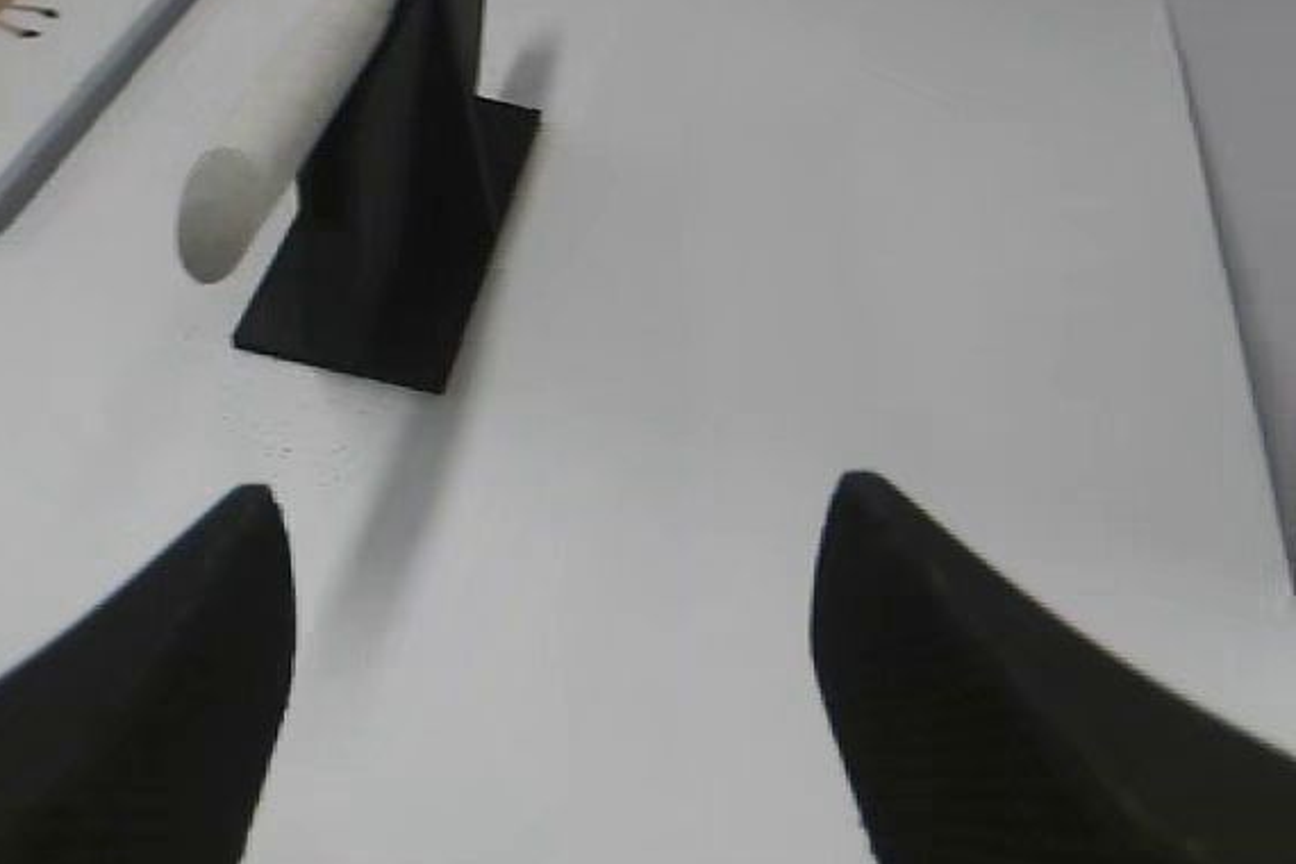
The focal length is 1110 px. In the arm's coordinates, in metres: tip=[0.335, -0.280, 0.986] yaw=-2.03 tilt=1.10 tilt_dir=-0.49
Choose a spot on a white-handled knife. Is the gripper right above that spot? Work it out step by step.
White-handled knife: pixel (287, 103)
Where the gripper would land: below the picture
Error right in the picture ≈ -0.057 m
Error up in the picture ≈ 0.157 m
Picture right, in the arm's axes = (cos(yaw), sin(yaw)) = (cos(-2.03), sin(-2.03)) = (-0.443, -0.896)
Picture up, in the arm's axes = (-sin(yaw), cos(yaw)) = (0.896, -0.443)
Move = error right × picture right + error up × picture up = -0.057 × (-0.443, -0.896) + 0.157 × (0.896, -0.443) = (0.166, -0.018) m
Target = tip + move = (0.335, -0.280) + (0.166, -0.018) = (0.501, -0.298) m
Length of the move = √(0.166² + (-0.018)²) = 0.167 m
Lined up (within 0.02 m)? 0.167 ≥ 0.02, so no
